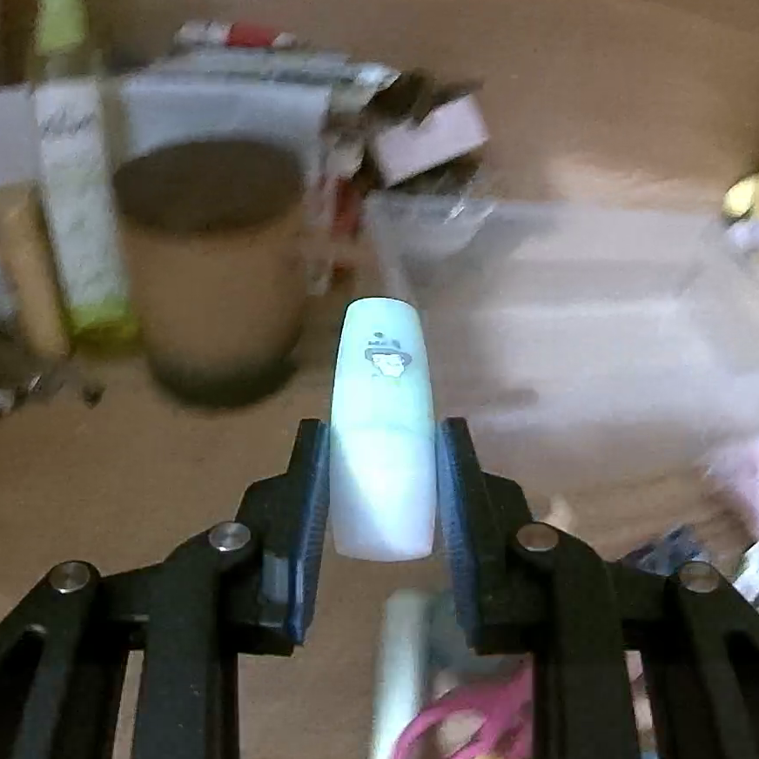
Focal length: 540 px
Edge to edge, the pale mint tube @ (384, 427) spans 2.4 cm.
Depth comparison of the green spray bottle @ (73, 157) and the pale mint tube @ (384, 427): the farther is the green spray bottle.
Looking through the camera, the brown mug @ (212, 271) is about 20.9 cm away.
The distance separating the green spray bottle @ (73, 157) and the pale mint tube @ (384, 427) is roughly 19.8 cm.
